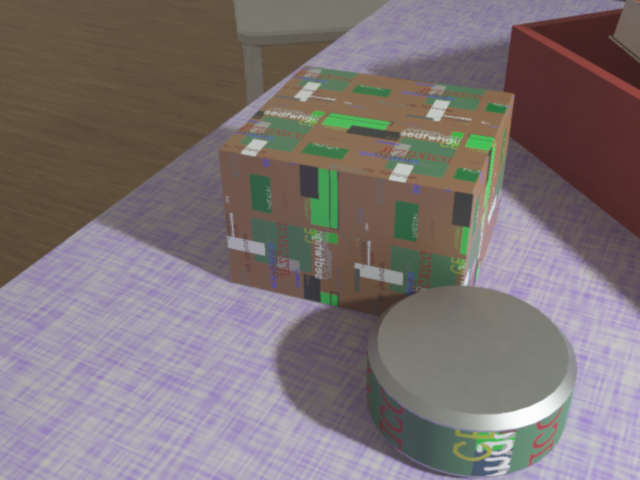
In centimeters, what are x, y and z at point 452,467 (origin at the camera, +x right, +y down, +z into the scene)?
(5.1, 8.8, 29.6)

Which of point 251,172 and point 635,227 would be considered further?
point 635,227

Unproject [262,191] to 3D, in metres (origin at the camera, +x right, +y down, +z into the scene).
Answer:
(-0.027, -0.023, 0.365)

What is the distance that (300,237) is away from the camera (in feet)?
1.22

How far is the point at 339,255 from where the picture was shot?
370 millimetres

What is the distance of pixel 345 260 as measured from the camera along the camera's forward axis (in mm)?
370

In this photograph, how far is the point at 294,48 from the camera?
8.876 ft

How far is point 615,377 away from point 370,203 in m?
0.14

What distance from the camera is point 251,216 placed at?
37.6 centimetres

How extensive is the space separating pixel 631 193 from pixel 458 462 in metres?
0.22

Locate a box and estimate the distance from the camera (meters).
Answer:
(364, 187), 0.343 meters

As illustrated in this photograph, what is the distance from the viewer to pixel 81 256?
0.43 meters

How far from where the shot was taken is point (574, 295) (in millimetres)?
394

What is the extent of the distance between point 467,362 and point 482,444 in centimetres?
3.4

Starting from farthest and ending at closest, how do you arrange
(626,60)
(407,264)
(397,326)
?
(626,60) > (407,264) > (397,326)

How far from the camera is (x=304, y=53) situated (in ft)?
8.74

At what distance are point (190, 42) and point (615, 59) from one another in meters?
2.40

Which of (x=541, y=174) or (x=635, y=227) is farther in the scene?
(x=541, y=174)
